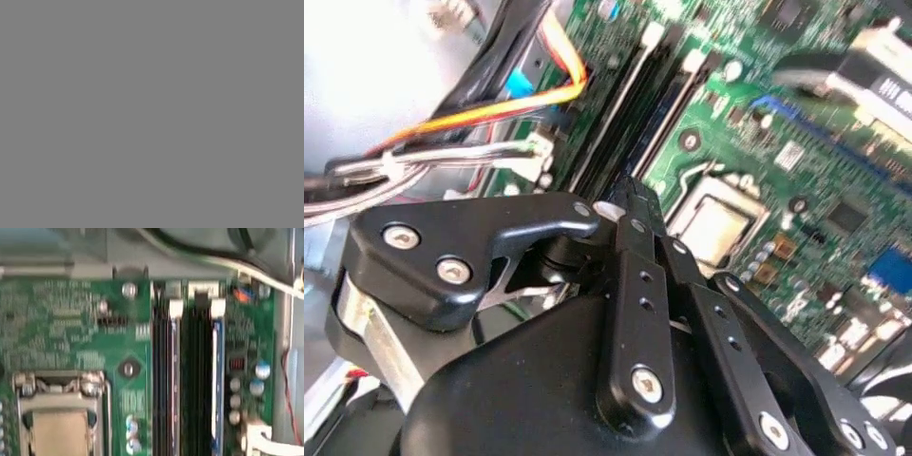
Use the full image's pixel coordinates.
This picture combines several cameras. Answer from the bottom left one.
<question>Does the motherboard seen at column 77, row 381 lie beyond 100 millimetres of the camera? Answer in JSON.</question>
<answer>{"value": true}</answer>
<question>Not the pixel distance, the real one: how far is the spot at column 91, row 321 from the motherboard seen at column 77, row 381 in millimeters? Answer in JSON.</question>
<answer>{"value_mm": 34}</answer>
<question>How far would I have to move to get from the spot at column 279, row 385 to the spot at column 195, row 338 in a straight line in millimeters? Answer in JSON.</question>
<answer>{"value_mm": 63}</answer>
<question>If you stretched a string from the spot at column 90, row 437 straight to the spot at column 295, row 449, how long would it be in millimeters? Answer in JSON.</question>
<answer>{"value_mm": 106}</answer>
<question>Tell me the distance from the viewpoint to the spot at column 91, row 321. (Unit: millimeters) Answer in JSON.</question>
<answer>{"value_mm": 198}</answer>
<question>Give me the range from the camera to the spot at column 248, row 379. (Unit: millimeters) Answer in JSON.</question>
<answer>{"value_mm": 198}</answer>
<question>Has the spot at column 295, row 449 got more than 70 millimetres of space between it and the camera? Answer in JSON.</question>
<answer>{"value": true}</answer>
